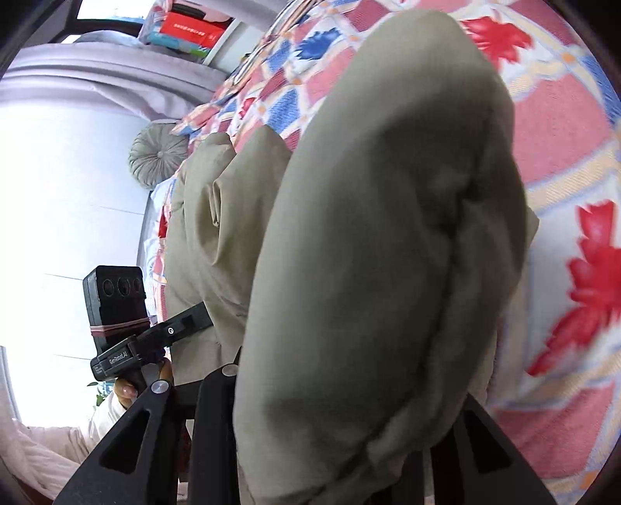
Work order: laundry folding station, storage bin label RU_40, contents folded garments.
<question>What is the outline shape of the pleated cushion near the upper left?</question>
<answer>Round</answer>
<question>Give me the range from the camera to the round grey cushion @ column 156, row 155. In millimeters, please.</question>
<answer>The camera is 940 mm from the round grey cushion @ column 156, row 155.</answer>
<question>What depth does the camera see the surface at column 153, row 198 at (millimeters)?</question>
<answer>About 990 mm from the camera.</answer>
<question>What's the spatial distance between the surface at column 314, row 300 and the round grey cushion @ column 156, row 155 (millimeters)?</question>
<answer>About 1287 mm.</answer>
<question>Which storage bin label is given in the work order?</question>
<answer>RU_40</answer>
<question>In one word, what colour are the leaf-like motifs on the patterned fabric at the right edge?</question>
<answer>Red</answer>
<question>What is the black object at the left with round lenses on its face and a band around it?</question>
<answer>It is a camera-like device held on a black mount.</answer>
